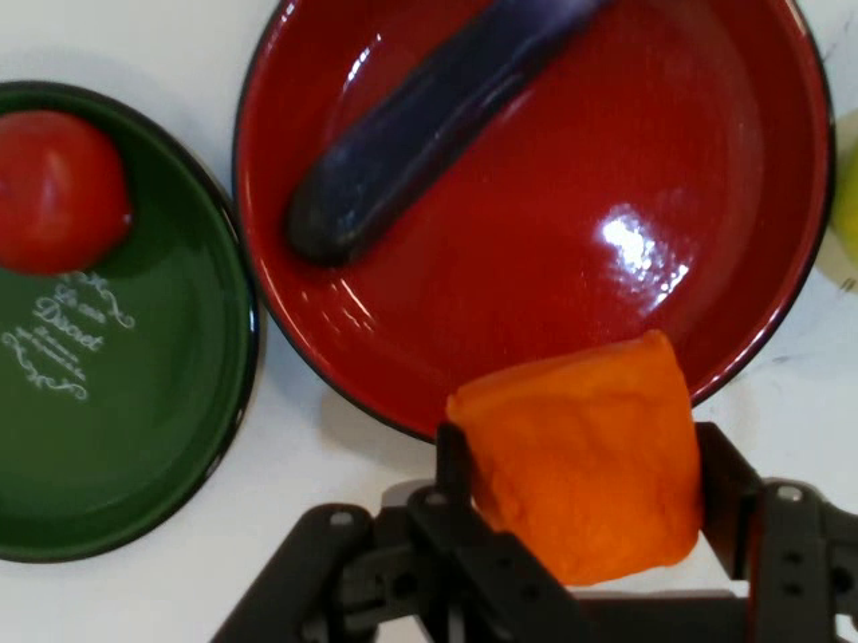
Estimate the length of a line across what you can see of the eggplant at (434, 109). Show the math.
Actual size ≈ 3.7 cm
Edges: (404, 79), (468, 143)
Apparent size = √((468 − 404)² + (143 − 79)²) = 91 px
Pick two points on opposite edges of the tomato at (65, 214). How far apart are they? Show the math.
Actual size ≈ 6.8 cm
Edges: (65, 114), (65, 271)
Apparent size = 271 − 114 = 157 px
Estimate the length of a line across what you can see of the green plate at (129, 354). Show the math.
Actual size ≈ 19.4 cm
Edges: (129, 109), (129, 540)
Apparent size = 540 − 109 = 431 px
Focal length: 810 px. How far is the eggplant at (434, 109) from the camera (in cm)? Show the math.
Depth = focal length × actual size ÷ apparent size = 810 × 3.7 ÷ 91 = 32.9 cm
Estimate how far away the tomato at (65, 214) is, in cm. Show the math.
Depth = focal length × actual size ÷ apparent size = 810 × 6.8 ÷ 157 = 35.1 cm
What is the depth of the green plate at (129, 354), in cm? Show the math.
Depth = focal length × actual size ÷ apparent size = 810 × 19.4 ÷ 431 = 36.5 cm
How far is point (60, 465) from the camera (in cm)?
40.7
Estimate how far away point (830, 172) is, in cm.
31.8
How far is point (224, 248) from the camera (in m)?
0.36
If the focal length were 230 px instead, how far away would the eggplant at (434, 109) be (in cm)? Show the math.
Depth = focal length × actual size ÷ apparent size = 230 × 3.7 ÷ 91 = 9.4 cm
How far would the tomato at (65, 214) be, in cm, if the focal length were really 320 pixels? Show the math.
Depth = focal length × actual size ÷ apparent size = 320 × 6.8 ÷ 157 = 13.9 cm
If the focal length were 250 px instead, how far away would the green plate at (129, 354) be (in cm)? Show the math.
Depth = focal length × actual size ÷ apparent size = 250 × 19.4 ÷ 431 = 11.3 cm
